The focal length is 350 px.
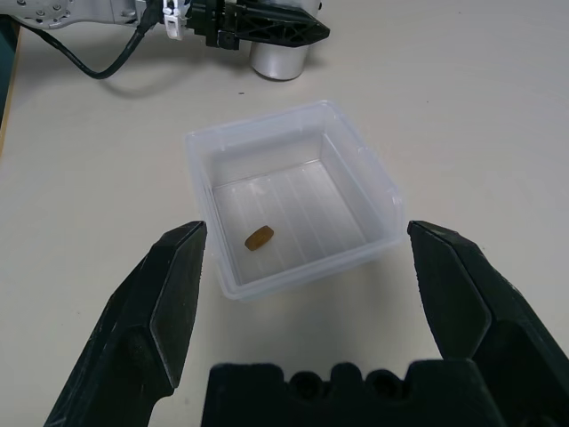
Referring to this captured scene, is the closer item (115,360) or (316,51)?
(115,360)

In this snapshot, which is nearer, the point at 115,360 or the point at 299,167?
the point at 115,360

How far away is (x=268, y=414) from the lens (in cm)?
5.4

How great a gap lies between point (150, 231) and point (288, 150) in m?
0.109

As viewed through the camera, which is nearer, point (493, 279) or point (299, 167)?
point (493, 279)

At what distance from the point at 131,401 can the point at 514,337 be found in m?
0.084

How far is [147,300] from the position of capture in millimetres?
85

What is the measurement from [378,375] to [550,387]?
0.109 ft

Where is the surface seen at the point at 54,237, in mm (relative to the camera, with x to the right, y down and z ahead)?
(-141, 16, 218)

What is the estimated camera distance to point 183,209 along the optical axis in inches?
9.22

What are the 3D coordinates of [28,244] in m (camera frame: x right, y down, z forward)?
(-0.156, 0.019, 0.215)

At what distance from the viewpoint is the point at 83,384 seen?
0.067 metres

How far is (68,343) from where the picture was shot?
0.180 m

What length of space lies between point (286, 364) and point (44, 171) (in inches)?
8.72

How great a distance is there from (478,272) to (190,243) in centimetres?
8.3

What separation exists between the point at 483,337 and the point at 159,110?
29.2 centimetres

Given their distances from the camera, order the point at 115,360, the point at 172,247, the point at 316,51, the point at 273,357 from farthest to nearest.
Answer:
the point at 316,51 > the point at 273,357 > the point at 172,247 > the point at 115,360

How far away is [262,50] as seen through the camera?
1.023 feet

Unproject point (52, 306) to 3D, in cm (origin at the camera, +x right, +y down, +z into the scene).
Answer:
(-12.5, 5.1, 19.1)

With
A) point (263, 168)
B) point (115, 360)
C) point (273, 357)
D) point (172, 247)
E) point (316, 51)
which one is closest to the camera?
point (115, 360)

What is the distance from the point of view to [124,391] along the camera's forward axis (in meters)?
0.076

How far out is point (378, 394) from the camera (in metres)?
0.061

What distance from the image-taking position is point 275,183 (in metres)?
0.253
